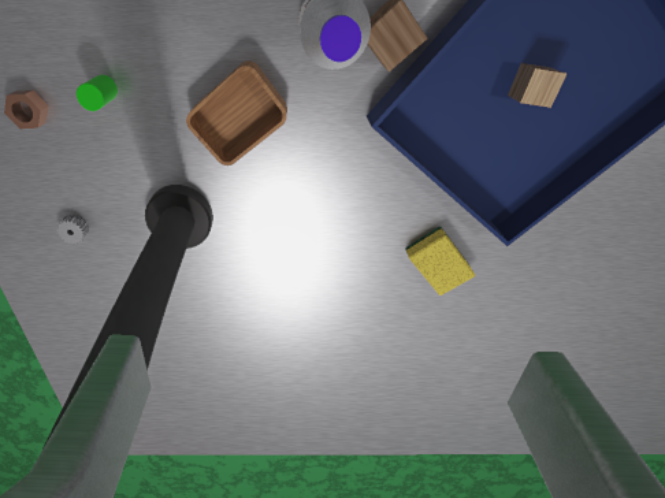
Relative to the end effector, the bottle falls on the right.
Relative to the end effector, the cube at (394, 33) falls on the right.
Relative to the end effector, the spot at (136, 309) falls on the left.
